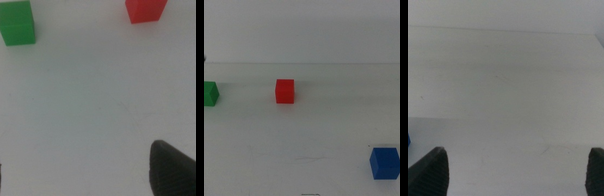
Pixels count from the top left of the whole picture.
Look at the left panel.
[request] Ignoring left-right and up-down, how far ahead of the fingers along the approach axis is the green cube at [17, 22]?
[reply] 30.5 cm more.
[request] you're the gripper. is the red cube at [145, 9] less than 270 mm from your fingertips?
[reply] No.
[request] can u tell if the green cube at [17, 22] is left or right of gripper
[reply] Left.
